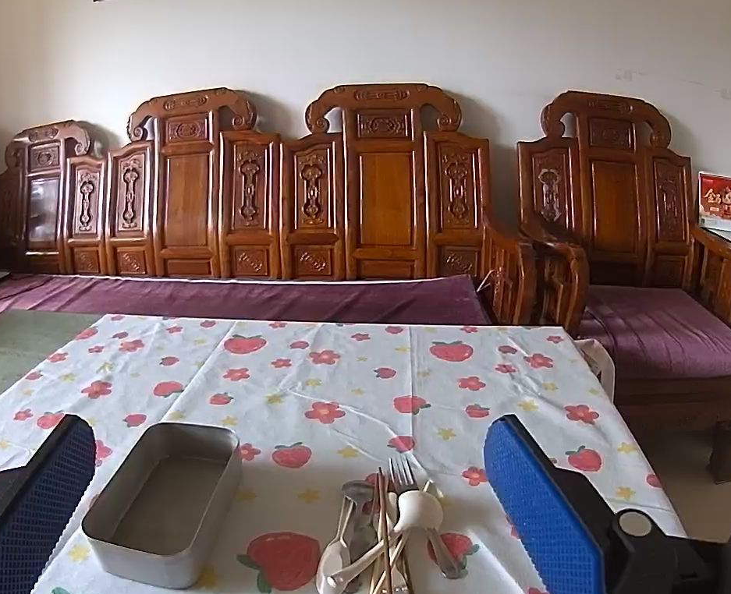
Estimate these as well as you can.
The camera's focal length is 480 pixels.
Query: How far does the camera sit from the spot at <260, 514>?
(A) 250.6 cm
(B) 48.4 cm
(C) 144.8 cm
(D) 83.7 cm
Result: (B) 48.4 cm
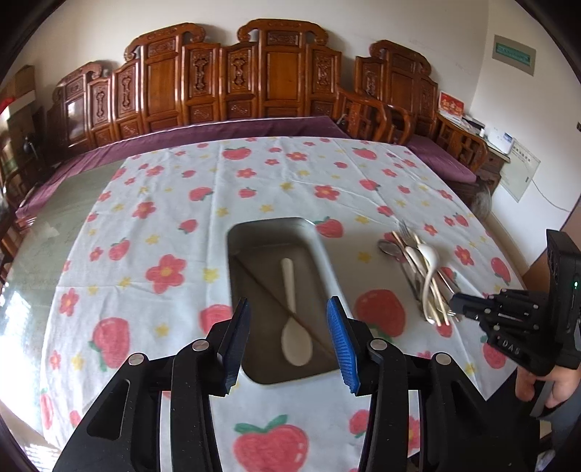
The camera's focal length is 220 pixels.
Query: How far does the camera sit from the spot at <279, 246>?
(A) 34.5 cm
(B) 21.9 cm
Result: (A) 34.5 cm
